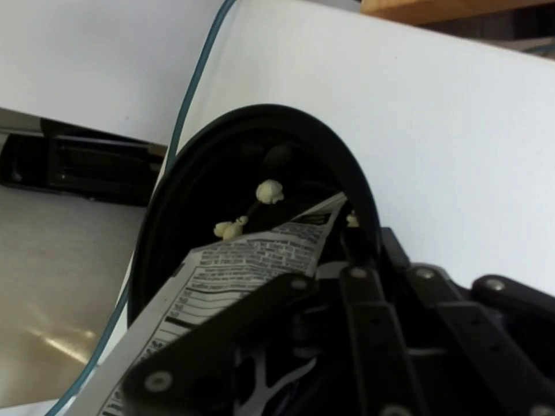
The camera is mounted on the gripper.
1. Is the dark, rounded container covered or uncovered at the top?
Uncovered at the top.
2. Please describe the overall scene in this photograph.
A black gripper reaches over a dark, rounded container that stands on a white surface. A packet with printed text on it extends into the container, where a few pale, popcorn-like pieces are visible. A bluish cable runs past the container, and a black object lies on a greyish surface to the left.
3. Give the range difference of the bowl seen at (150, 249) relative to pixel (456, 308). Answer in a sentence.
The front-to-back separation from pixel (456, 308) back to the bowl seen at (150, 249) is 14.5 cm.
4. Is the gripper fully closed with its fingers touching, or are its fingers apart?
Its fingers are apart.
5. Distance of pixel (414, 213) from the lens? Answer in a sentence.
The range from the camera to pixel (414, 213) is 23.6 cm.
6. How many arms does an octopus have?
An octopus has eight arms.
